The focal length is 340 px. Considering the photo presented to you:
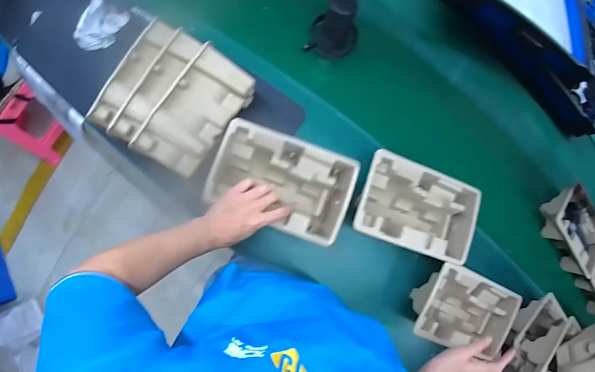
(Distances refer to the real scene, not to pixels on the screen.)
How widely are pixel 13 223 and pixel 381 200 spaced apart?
5.675 feet

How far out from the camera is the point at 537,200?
731 millimetres

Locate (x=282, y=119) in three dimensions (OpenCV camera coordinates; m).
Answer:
(-0.030, -0.135, 0.673)

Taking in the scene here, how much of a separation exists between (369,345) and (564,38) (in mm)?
1002

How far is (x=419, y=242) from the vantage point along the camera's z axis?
55.0 centimetres

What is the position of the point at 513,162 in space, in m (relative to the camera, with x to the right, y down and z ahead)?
(0.563, -0.058, 0.740)

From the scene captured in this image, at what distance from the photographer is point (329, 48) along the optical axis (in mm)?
645

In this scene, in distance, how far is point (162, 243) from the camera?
408 millimetres

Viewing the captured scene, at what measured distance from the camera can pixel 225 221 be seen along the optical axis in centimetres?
48.8

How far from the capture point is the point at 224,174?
23.73 inches

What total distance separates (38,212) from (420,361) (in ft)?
5.639

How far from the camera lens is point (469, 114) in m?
0.753

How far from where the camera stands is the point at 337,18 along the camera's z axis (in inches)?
23.08

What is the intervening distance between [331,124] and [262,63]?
20.2 cm

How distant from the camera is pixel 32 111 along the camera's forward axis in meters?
1.366

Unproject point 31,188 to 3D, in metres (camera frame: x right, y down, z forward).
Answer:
(-1.314, 0.015, 1.290)
